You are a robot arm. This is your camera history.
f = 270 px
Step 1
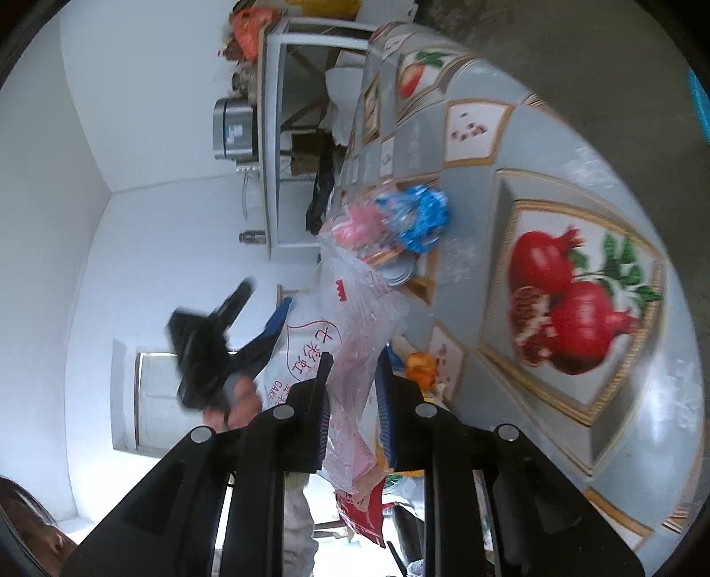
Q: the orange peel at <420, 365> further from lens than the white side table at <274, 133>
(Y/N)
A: N
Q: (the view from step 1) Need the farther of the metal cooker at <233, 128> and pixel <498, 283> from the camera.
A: the metal cooker at <233, 128>
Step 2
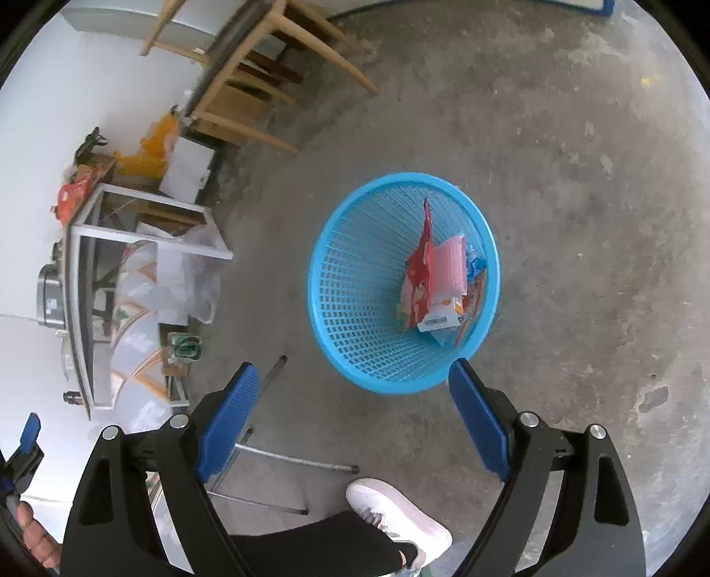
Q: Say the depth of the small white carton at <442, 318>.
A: 38.8 cm
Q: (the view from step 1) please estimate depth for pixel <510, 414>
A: 13.0 cm
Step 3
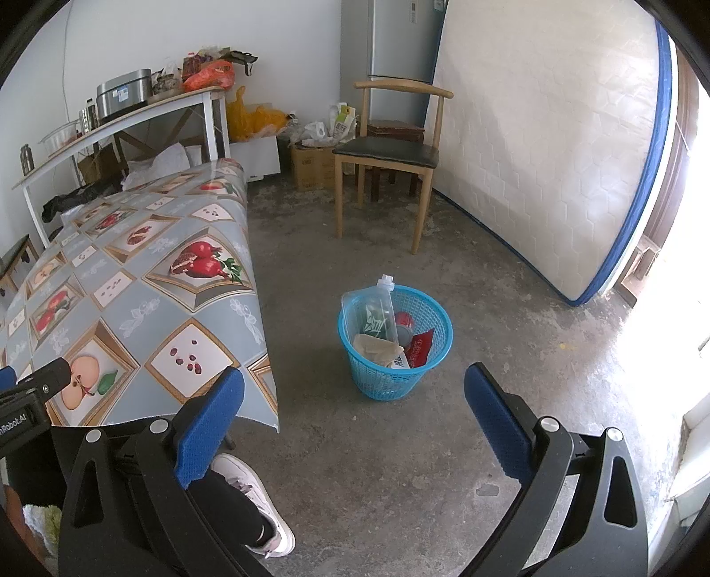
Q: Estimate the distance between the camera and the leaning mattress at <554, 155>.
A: 82.7 cm
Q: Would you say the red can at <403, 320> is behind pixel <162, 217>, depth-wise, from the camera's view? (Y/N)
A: Y
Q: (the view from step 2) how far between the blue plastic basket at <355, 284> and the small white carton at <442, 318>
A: 13.9 cm
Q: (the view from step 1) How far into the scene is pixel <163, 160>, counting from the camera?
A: 197.5 cm
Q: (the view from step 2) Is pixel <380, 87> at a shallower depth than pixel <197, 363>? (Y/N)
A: Y
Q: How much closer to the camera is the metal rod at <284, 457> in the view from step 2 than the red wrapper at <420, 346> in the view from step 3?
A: 14.0 cm
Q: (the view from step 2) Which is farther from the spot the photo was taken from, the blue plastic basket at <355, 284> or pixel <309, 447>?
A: pixel <309, 447>
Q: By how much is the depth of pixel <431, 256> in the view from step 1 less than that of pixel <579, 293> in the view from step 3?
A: 64.1 cm
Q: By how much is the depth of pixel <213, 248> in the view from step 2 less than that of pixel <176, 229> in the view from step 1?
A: 101.7 cm
